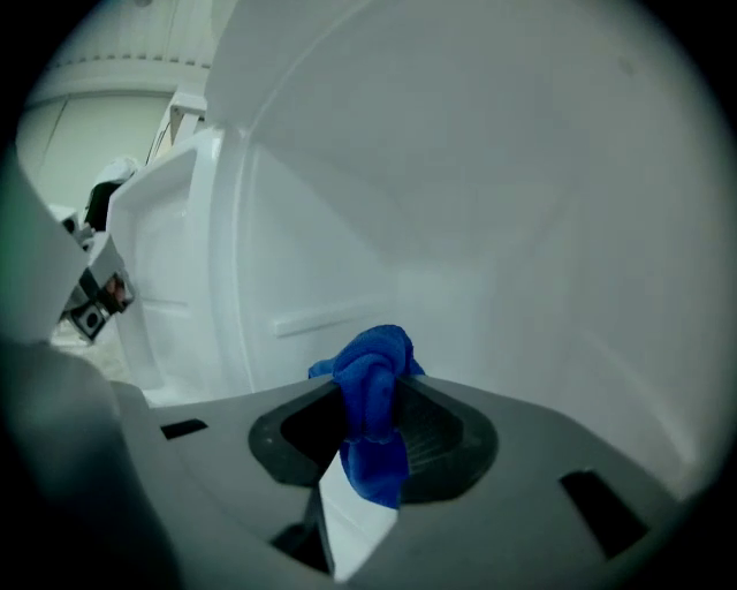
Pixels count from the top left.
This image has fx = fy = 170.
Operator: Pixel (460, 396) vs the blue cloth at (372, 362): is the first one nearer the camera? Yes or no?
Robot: Yes.
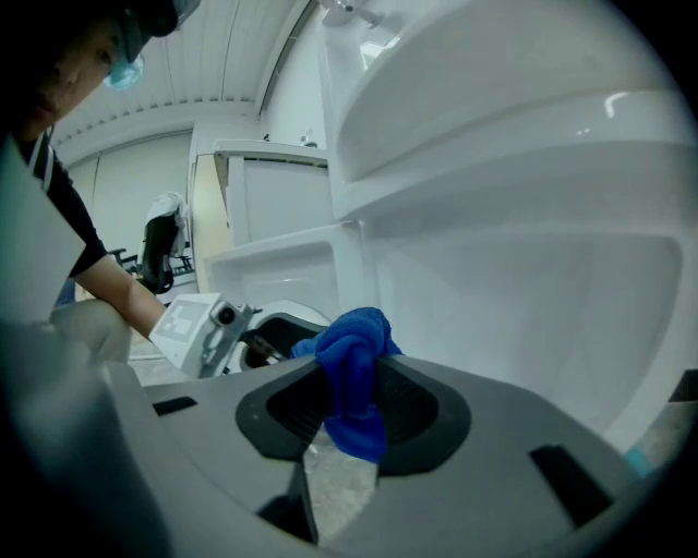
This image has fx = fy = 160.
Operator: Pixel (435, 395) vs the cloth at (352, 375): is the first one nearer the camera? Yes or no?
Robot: Yes.
